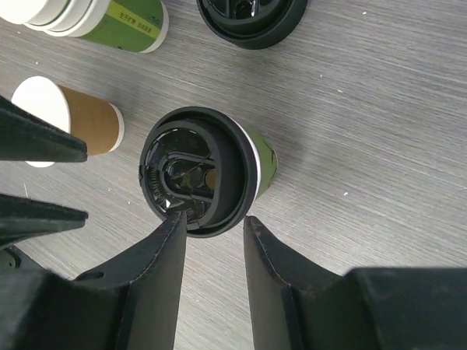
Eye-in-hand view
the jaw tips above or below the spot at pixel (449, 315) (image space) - above
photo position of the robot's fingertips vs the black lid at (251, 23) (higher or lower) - lower
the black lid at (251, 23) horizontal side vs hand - right
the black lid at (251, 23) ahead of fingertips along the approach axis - 17.1 centimetres
